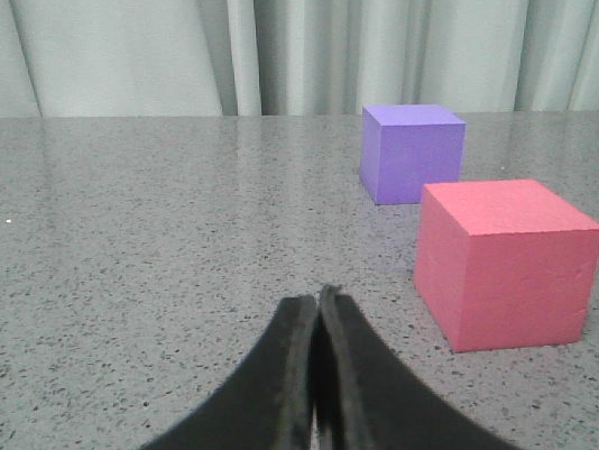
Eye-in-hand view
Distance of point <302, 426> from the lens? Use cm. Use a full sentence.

From where the picture was taken, point <302, 426> is about 8.1 centimetres away.

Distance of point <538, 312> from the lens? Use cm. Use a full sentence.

From where the picture was taken, point <538, 312> is about 24.2 centimetres away.

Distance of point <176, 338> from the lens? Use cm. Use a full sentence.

From where the picture was taken, point <176, 338> is about 25.6 centimetres away.

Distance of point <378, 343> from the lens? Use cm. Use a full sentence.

From where the picture was taken, point <378, 343> is about 9.6 centimetres away.

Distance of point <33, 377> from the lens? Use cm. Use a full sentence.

From where the picture was taken, point <33, 377> is about 23.4 centimetres away.

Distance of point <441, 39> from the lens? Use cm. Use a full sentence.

From where the picture was taken, point <441, 39> is about 64.3 centimetres away.

